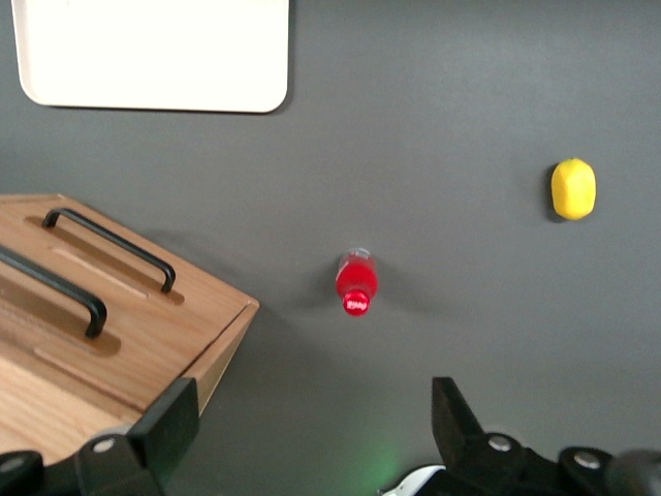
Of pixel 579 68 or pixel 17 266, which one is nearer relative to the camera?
pixel 17 266

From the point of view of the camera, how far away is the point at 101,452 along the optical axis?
0.314 ft

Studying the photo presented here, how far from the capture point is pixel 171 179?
0.58 metres

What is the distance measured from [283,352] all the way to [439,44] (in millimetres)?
499

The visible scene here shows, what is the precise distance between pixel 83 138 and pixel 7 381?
414 mm

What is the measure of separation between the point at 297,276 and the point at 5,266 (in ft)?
1.13

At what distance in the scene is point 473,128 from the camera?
552 millimetres

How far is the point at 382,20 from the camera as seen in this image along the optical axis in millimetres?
530

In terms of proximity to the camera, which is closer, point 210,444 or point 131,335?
point 131,335

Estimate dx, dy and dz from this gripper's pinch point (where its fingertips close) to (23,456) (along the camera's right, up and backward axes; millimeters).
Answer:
(-67, 3, 58)

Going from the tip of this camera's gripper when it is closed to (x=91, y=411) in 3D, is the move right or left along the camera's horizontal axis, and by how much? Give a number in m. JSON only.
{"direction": "left", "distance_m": 0.161}

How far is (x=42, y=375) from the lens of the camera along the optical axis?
0.905 feet

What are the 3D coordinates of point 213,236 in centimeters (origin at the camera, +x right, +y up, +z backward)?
(-18.2, 1.8, -59.2)

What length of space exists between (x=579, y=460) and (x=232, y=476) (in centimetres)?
70.7

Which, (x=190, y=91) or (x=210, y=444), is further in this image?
(x=210, y=444)

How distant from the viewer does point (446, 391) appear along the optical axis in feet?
0.40

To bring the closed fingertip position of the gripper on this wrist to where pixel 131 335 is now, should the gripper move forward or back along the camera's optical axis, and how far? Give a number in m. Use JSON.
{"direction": "forward", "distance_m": 0.213}

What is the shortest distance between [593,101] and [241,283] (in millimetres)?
562

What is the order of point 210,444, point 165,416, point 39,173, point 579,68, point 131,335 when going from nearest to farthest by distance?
point 165,416 < point 131,335 < point 579,68 < point 39,173 < point 210,444

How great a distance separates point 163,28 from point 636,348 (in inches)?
32.84

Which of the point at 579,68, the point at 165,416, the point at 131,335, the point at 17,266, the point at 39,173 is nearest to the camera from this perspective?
the point at 165,416

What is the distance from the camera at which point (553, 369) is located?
61.3 centimetres

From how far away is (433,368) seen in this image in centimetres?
61.9

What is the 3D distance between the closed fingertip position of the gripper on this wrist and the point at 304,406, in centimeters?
52.5

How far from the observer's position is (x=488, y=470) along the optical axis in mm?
85

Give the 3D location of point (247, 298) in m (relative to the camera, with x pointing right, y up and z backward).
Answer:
(-0.131, -0.074, -0.593)

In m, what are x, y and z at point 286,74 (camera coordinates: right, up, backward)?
(-0.067, 0.239, -0.545)
